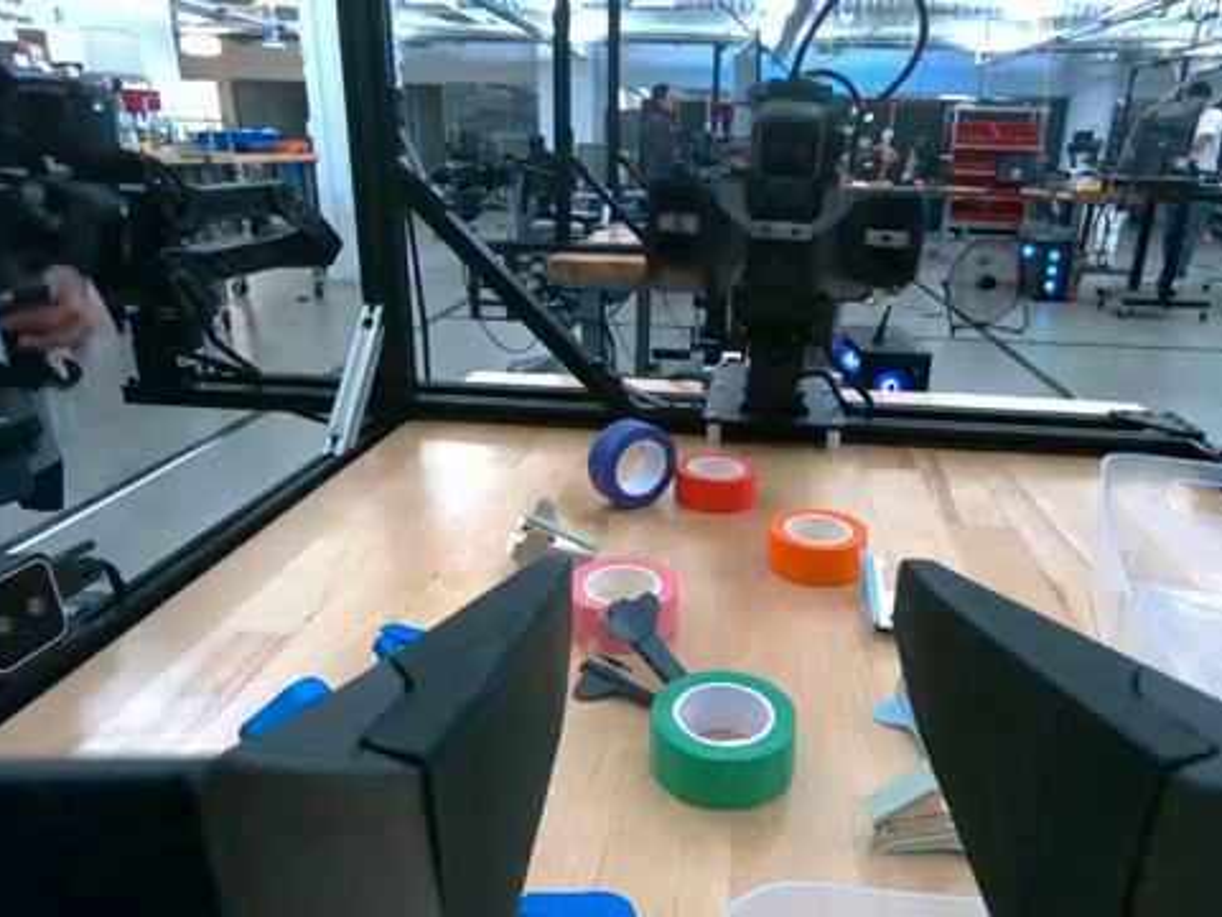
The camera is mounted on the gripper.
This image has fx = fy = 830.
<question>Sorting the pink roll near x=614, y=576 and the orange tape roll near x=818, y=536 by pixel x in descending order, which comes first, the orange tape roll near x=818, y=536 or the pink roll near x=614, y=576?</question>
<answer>the orange tape roll</answer>
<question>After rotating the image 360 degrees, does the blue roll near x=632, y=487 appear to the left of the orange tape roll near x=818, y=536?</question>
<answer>yes</answer>
